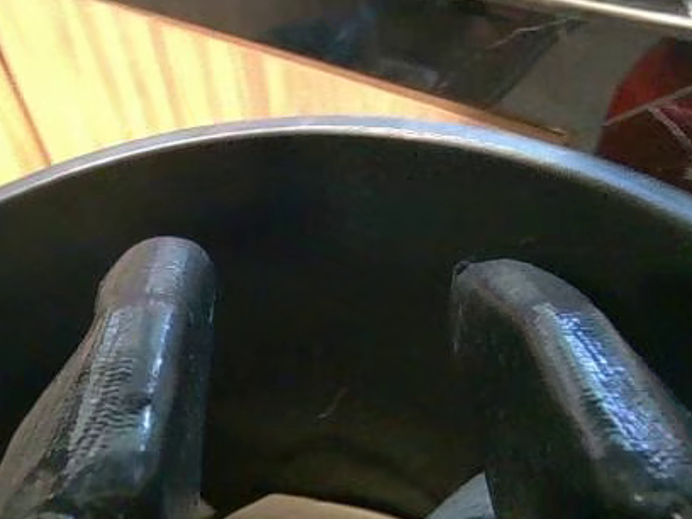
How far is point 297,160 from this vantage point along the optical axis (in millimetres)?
198

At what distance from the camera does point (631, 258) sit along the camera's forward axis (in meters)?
0.18

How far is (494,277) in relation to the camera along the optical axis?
91mm

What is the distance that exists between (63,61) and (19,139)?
32.6 centimetres

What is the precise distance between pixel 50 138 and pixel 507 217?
1.14 meters

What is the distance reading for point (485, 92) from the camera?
0.49m

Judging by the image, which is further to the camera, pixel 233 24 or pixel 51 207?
pixel 233 24

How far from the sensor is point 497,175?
0.19 metres

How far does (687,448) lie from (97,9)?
0.88m

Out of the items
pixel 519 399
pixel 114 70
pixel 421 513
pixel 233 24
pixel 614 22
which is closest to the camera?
pixel 519 399

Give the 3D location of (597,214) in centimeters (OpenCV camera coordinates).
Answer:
(6.3, -1.2, 18.0)

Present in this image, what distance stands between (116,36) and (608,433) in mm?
859

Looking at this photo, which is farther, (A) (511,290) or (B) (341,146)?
(B) (341,146)

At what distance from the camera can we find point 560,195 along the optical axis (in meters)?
0.18

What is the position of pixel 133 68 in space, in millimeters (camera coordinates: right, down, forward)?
(-267, -240, 832)

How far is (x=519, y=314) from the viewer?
0.263ft

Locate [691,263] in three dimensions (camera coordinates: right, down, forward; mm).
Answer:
(81, 1, 171)

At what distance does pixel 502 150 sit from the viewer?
7.13 inches

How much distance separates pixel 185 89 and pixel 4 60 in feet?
1.64

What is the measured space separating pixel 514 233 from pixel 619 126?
279 mm

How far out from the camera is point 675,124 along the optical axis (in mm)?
413

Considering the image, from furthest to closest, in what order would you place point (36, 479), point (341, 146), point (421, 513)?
1. point (421, 513)
2. point (341, 146)
3. point (36, 479)
